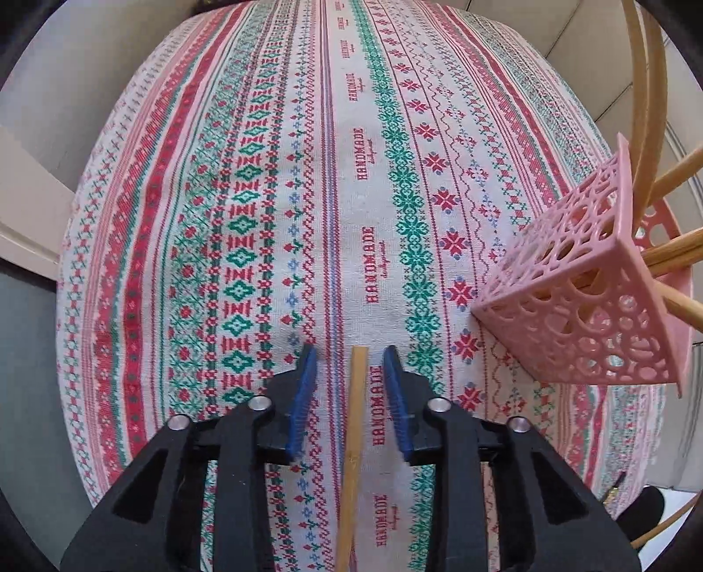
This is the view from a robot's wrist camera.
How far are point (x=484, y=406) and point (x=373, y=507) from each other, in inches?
4
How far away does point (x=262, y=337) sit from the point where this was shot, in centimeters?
14
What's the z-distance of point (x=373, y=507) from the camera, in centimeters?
12
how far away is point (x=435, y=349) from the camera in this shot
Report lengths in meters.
0.14
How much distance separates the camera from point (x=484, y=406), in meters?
0.14
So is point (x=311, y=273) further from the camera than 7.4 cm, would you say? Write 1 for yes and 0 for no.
1
